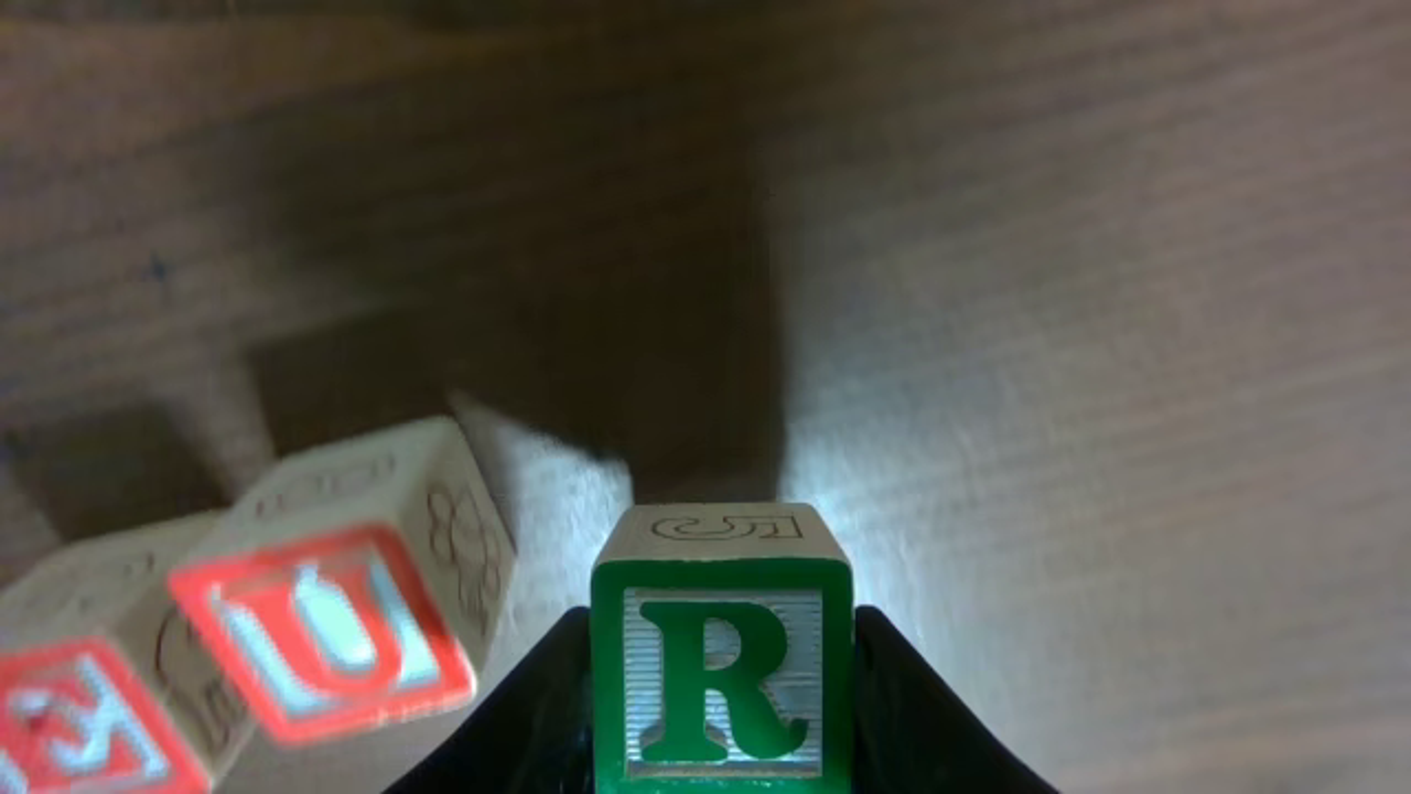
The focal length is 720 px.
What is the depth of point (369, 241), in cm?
10.1
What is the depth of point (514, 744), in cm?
6.5
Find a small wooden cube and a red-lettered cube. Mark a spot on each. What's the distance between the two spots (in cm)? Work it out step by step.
Small wooden cube: pixel (722, 576), depth ≈ 7.8 cm
Red-lettered cube: pixel (124, 720), depth ≈ 9.3 cm
Offset across the image ≈ 8.1 cm
Depth offset = 9.3 - 7.8 = 1.5 cm
Distance = √(offset across the image² + depth offset²) = √(8.1² + 1.5²) = 8.2 cm
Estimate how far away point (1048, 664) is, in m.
0.142
